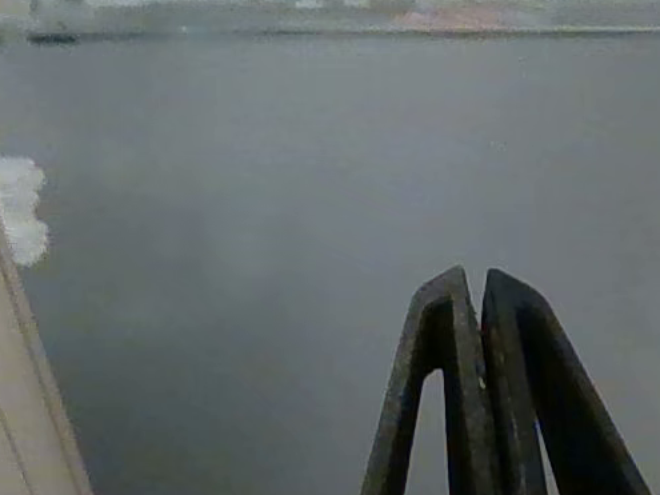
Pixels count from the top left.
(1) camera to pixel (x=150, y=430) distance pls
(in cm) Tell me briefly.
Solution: Pixel (x=150, y=430) sits 80.8 cm from the camera.
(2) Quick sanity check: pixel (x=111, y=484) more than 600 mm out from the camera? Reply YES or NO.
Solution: YES.
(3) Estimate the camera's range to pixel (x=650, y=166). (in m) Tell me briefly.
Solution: The depth of pixel (x=650, y=166) is 0.648 m.
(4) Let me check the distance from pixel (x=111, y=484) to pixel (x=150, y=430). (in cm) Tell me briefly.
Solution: Pixel (x=111, y=484) and pixel (x=150, y=430) sit about 9.2 cm from each other.
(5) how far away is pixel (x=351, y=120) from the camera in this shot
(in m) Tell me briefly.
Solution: The distance from the camera to pixel (x=351, y=120) is 0.611 m.
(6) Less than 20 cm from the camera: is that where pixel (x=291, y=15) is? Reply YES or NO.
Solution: NO.
